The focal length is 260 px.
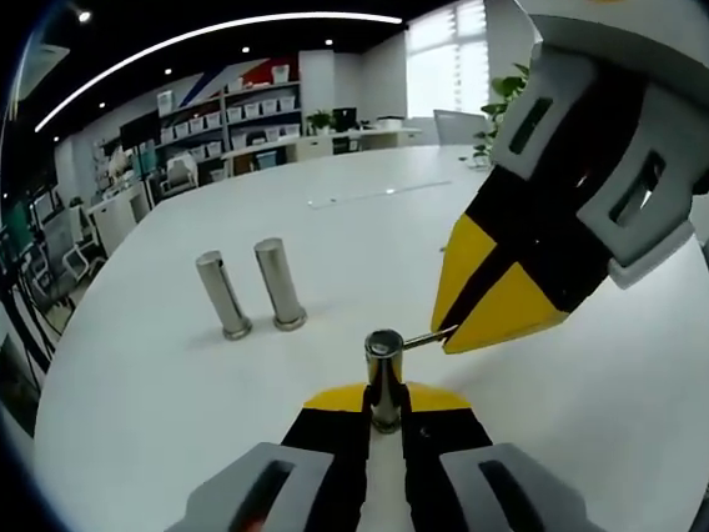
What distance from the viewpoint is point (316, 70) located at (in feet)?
14.01

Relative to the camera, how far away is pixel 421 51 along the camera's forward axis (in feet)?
9.99

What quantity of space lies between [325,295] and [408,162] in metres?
0.64

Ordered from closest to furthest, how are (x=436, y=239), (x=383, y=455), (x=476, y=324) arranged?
1. (x=476, y=324)
2. (x=383, y=455)
3. (x=436, y=239)

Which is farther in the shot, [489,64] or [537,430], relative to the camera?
[489,64]

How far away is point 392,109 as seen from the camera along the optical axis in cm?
423.9

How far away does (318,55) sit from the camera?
162.95 inches

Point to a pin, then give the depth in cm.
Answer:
[385, 367], 9.1 cm

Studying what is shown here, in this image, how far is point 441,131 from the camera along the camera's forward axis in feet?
3.89

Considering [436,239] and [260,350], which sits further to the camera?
[436,239]

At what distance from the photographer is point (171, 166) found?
3482 millimetres

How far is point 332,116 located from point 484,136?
9.354 feet

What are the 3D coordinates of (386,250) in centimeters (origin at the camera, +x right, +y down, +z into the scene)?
(3.3, -1.6, 27.7)

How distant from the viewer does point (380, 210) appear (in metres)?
0.38

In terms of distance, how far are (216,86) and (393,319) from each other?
19.297 ft

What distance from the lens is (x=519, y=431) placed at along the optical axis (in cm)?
9.8

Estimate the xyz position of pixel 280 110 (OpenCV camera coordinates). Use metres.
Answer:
(-1.470, -2.927, 4.266)

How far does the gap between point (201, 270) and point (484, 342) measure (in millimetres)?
166
